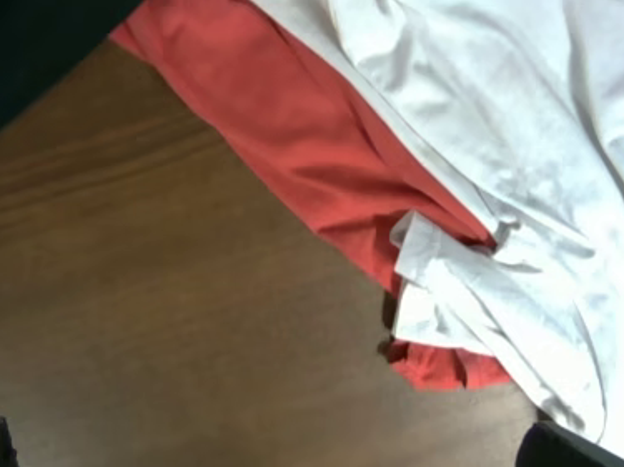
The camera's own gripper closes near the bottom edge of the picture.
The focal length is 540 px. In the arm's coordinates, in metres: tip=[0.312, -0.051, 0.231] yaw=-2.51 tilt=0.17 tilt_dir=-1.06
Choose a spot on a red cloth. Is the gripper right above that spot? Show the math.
Red cloth: at (257, 85)
Going straight down, the gripper lands at: (258, 206)
Offset right in the picture ≈ -0.002 m
Offset up in the picture ≈ 0.071 m
Picture right, in the arm's axes = (cos(yaw), sin(yaw)) = (cos(-2.51), sin(-2.51)) = (-0.807, -0.590)
Picture up, in the arm's axes = (-sin(yaw), cos(yaw)) = (0.590, -0.807)
Move = offset right × picture right + offset up × picture up = -0.002 × (-0.807, -0.590) + 0.071 × (0.590, -0.807) = (0.044, -0.056) m
Goal = tip + move = (0.312, -0.051) + (0.044, -0.056) = (0.356, -0.107) m
Distance to move = √(0.044² + (-0.056)²) = 0.071 m
Lined up (within 0.02 m)? 0.071 ≥ 0.02, so no
